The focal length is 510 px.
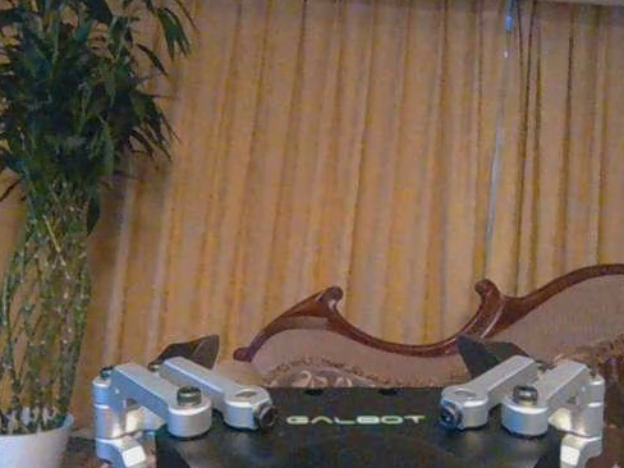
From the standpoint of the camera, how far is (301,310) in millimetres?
1826

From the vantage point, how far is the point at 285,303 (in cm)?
235.5

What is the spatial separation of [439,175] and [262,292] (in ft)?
3.276

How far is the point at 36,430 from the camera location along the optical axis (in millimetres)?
1744

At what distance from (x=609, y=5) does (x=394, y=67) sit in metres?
1.098

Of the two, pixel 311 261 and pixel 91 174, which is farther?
pixel 311 261

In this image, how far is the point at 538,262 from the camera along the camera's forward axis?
2348mm

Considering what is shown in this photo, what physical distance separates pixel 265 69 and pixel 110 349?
1.528 m

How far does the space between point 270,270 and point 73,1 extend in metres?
1.351

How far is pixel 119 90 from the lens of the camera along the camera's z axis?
1.756 meters

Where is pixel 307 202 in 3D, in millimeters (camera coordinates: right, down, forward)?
(-22, -149, 2392)

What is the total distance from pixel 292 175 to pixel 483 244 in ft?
3.145

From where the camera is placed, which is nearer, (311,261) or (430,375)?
(430,375)

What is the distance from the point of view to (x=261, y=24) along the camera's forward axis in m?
2.452

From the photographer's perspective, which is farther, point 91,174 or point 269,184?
point 269,184

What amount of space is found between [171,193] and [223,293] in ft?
1.769

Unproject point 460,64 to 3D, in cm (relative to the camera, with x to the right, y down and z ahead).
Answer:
(71.6, -81.6, 239.9)

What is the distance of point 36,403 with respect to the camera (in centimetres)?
180.2

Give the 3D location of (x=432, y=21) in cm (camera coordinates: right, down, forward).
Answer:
(58.7, -103.6, 241.9)

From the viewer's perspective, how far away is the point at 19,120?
5.433 ft

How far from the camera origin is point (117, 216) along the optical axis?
240.9cm
